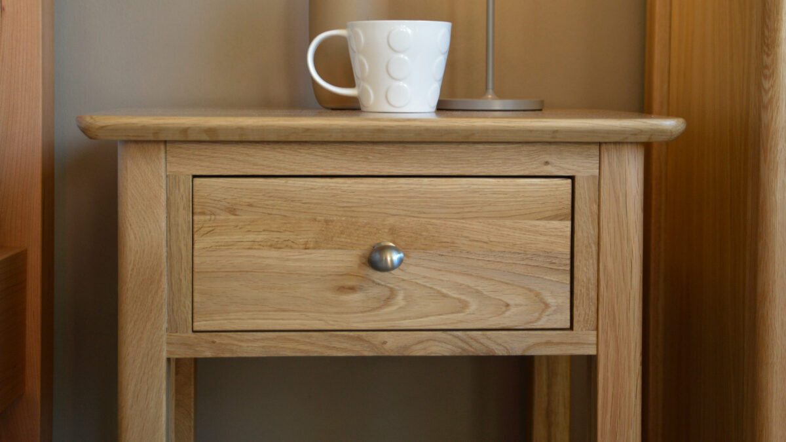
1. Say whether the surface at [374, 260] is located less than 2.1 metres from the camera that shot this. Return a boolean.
True
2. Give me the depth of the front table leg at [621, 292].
0.938 metres
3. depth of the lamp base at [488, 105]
1.116 metres
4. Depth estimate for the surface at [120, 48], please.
1.268 metres
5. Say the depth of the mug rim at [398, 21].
0.988 metres
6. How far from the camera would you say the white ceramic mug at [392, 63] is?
0.996 metres
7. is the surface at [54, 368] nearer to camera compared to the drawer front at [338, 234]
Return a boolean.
False
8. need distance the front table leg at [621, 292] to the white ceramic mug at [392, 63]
0.268 metres
